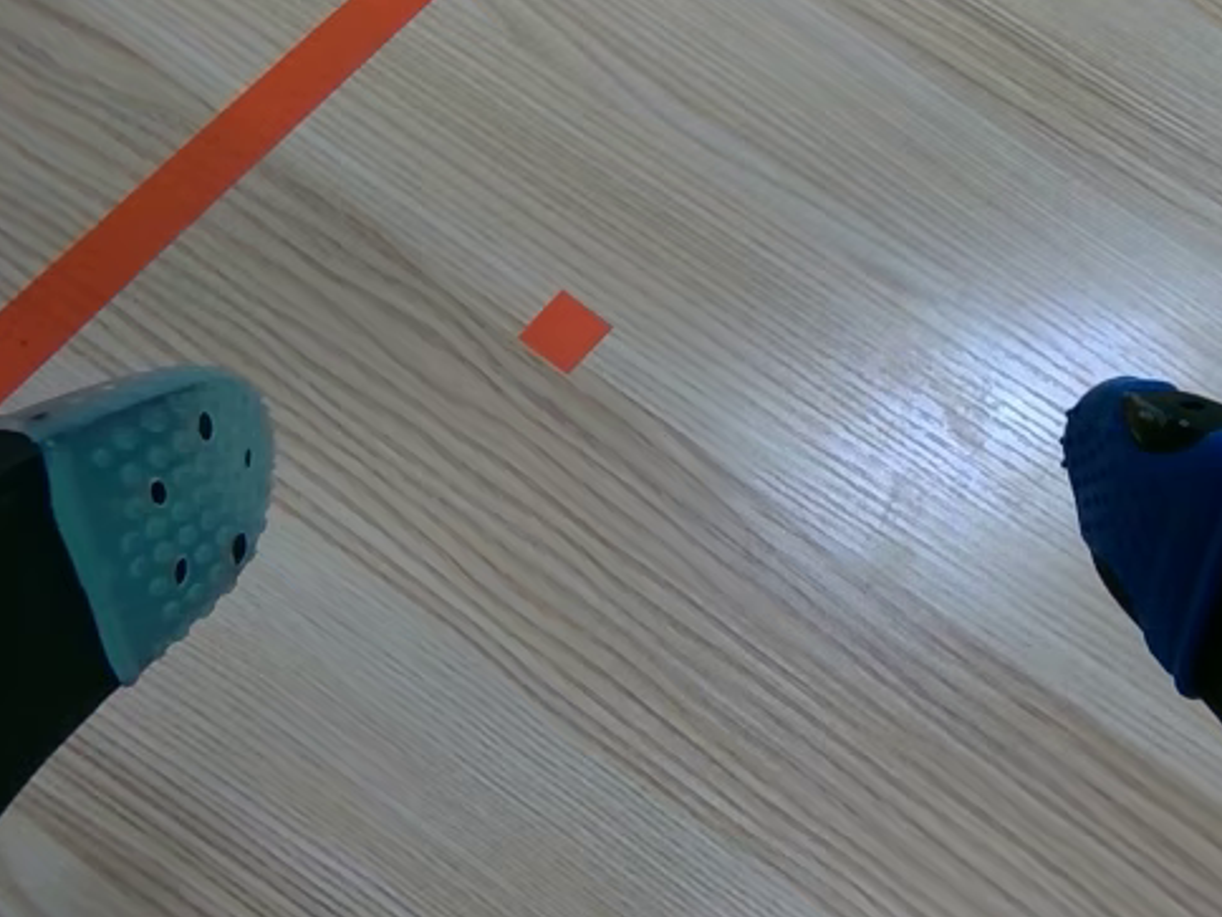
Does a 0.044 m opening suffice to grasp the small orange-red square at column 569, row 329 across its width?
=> yep
